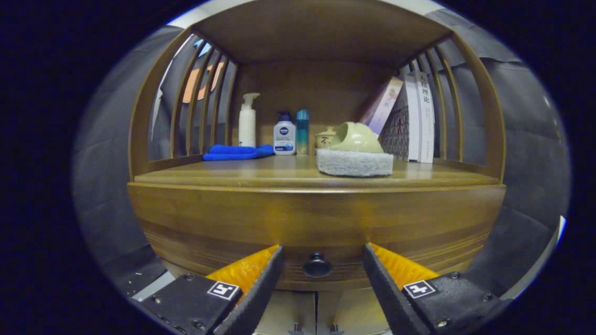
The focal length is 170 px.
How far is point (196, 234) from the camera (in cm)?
13.7
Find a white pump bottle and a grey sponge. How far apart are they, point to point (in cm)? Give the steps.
White pump bottle: at (247, 114), depth ≈ 36.9 cm
Grey sponge: at (338, 162), depth ≈ 14.8 cm
Offset across the image ≈ 27.3 cm
Depth offset = 36.9 - 14.8 = 22.1 cm
Total distance = sqrt(offset across the image^2 + depth offset^2) = sqrt(27.3^2 + 22.1^2) = 35.1 cm
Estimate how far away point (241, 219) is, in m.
0.134
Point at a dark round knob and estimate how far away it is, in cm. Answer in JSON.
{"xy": [317, 268], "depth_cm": 13.1}
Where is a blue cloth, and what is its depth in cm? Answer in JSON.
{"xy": [222, 153], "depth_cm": 32.5}
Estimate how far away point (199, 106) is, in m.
0.263
